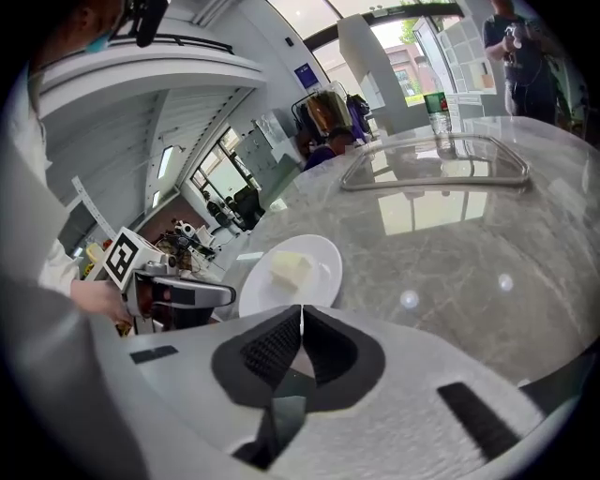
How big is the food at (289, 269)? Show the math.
True span ≈ 4.4 cm
Endpoints: (285, 286), (294, 252)
Apparent span = √((294 − 285)² + (286 − 252)²) = 35 px
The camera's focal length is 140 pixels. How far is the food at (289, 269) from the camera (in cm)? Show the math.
Distance from the camera = focal length × true span / apparent span = 140 × 4.4 / 35 = 17.6 cm
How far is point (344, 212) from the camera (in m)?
0.234
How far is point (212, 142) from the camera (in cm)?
333.0
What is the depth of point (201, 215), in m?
5.205
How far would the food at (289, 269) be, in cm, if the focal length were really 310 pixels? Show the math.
Distance from the camera = focal length × true span / apparent span = 310 × 4.4 / 35 = 39.0 cm
